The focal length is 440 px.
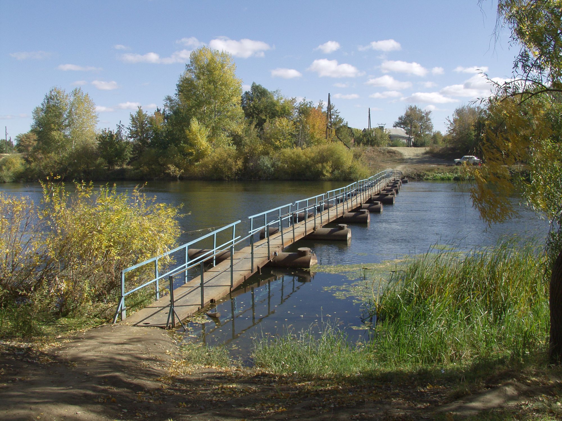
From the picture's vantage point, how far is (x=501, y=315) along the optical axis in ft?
26.6

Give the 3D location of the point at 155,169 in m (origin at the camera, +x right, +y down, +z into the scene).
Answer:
(-17.96, -5.92, 63.44)

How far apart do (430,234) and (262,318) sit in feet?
41.0

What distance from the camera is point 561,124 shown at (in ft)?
27.5

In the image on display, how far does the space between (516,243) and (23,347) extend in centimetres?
1364

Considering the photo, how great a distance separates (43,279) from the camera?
316 inches

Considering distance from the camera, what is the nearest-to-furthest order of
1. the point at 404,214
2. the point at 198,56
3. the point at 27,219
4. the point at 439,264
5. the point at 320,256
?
the point at 27,219
the point at 439,264
the point at 320,256
the point at 404,214
the point at 198,56

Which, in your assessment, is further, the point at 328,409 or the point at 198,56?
the point at 198,56

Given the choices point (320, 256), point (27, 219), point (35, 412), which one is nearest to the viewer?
point (35, 412)

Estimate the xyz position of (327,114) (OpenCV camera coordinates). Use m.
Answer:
(6.26, -12.99, 59.78)

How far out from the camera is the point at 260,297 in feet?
37.2

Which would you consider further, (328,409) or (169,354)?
(169,354)

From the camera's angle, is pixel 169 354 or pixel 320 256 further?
pixel 320 256

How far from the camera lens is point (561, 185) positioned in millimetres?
8844

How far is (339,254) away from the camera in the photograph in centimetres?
1642

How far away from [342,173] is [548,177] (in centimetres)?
4661

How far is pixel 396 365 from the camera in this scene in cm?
622

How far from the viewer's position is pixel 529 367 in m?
4.87

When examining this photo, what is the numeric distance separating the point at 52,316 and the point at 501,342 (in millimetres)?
7365

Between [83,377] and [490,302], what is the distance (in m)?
7.15

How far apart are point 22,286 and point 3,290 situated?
1.50ft

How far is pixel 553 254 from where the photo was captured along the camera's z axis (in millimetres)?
8328

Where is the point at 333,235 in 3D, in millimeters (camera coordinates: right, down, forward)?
(2183, 1014, 18312)
